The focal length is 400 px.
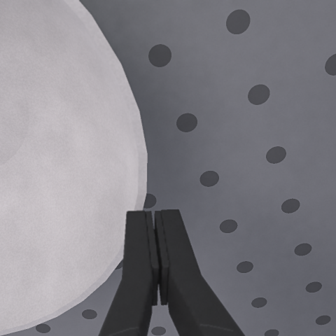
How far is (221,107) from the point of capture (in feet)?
0.640

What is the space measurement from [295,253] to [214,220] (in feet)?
0.192

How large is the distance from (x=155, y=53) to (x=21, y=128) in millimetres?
72

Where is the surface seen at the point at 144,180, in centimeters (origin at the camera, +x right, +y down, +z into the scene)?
(-0.8, 0.4, 13.6)

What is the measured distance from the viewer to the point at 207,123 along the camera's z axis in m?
0.199

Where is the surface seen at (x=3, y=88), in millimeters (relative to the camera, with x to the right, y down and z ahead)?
(-74, -36, 174)

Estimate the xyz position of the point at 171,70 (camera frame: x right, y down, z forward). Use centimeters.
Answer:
(0.1, -4.4, 18.3)

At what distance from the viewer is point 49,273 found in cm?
18.0

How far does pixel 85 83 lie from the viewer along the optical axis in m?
0.154

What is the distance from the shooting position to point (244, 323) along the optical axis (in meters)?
0.283

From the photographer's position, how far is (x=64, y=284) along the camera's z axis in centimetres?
17.2

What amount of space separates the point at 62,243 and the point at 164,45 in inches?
3.97

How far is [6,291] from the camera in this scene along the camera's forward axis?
0.183m

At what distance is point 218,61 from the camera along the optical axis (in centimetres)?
18.3

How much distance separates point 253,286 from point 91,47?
196 mm

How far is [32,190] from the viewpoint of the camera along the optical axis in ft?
0.639
